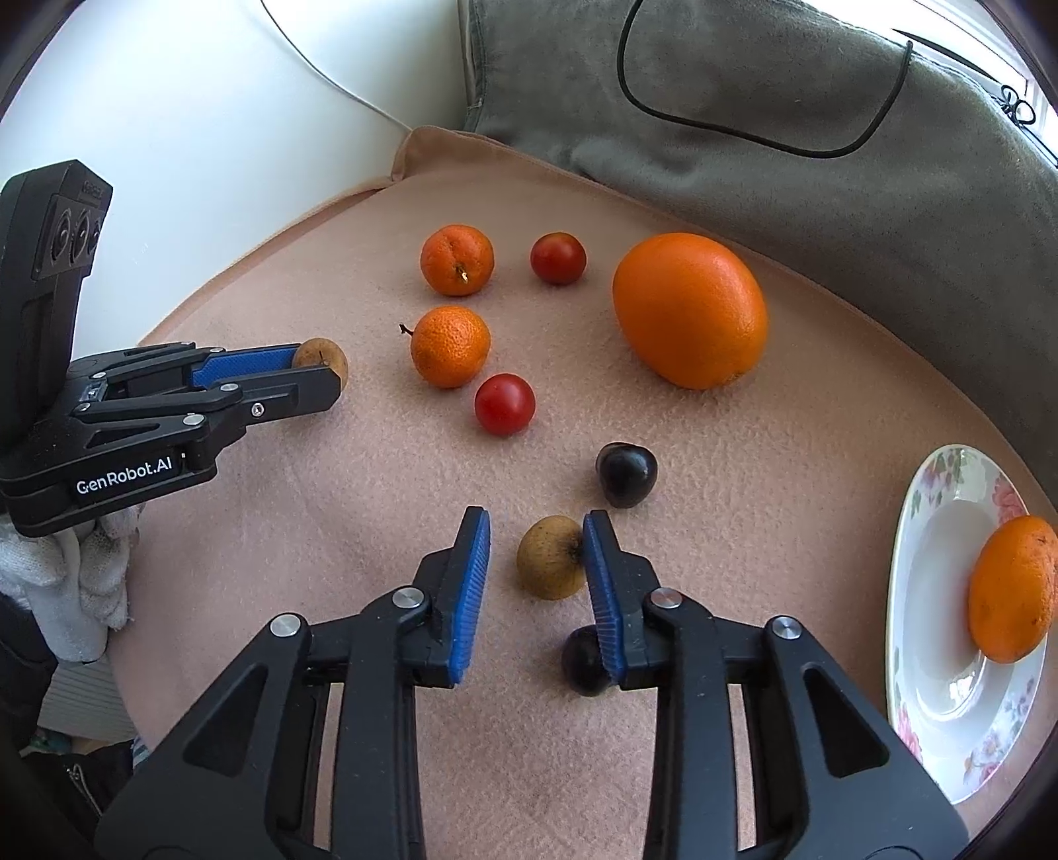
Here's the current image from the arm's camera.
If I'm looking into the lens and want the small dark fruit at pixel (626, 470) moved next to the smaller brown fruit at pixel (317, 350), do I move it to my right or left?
Right.

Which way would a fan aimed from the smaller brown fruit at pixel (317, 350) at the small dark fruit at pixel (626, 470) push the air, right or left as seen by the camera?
Right.

